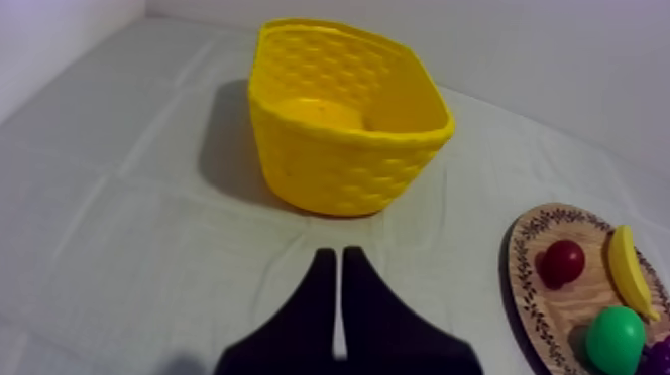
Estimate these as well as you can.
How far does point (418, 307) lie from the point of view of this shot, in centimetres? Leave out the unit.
33.5
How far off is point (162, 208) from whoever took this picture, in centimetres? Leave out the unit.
35.1
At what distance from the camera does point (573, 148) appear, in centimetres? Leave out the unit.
66.8
